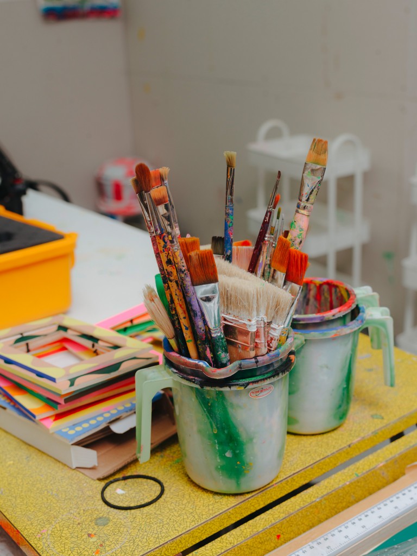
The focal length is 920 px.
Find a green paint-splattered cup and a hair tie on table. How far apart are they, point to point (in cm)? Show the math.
Green paint-splattered cup: at (222, 423), depth ≈ 84.6 cm
Hair tie on table: at (126, 479), depth ≈ 92.9 cm
Offset in the image plane ≈ 11.7 cm
Depth offset = 92.9 - 84.6 = 8.3 cm
Total distance = √(offset in the image plane² + depth offset²) = √(11.7² + 8.3²) = 14.3 cm
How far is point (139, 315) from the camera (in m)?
1.17
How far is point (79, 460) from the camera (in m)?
0.94
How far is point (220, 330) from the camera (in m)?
0.82
